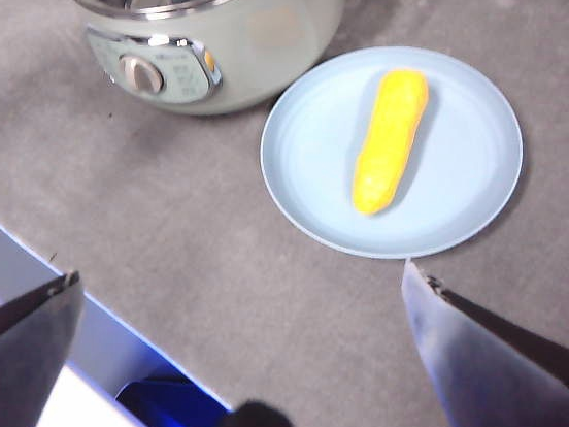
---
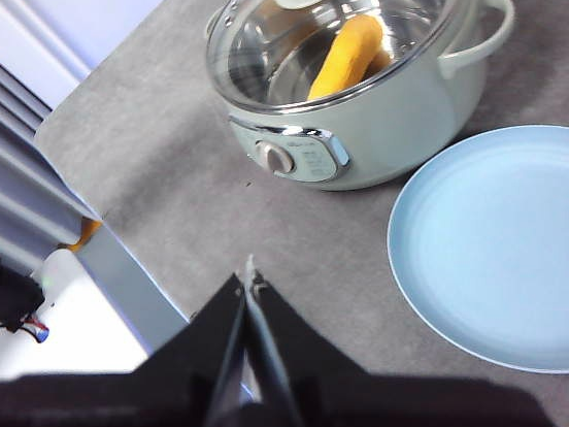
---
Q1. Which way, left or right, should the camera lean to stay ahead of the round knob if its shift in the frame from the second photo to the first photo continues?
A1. Left.

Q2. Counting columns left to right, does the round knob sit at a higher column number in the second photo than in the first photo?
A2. Yes.

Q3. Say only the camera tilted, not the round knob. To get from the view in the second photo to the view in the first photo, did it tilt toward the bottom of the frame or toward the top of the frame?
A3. Toward the bottom of the frame.

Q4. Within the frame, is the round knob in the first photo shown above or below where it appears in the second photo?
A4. Above.

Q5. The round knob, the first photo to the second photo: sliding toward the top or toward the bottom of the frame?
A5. Toward the bottom.

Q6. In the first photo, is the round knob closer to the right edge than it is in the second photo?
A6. No.

